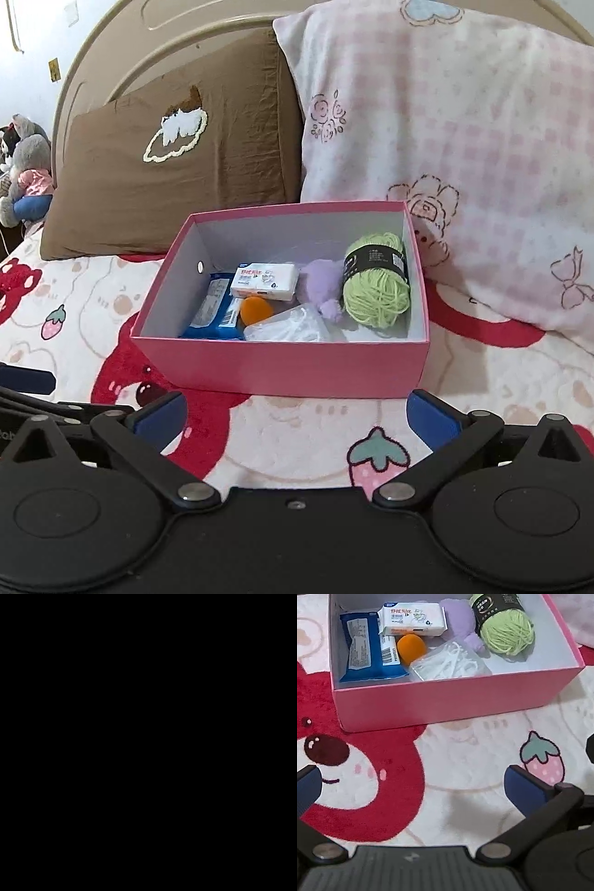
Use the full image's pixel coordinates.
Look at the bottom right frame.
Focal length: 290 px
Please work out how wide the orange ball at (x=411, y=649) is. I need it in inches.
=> 1.4
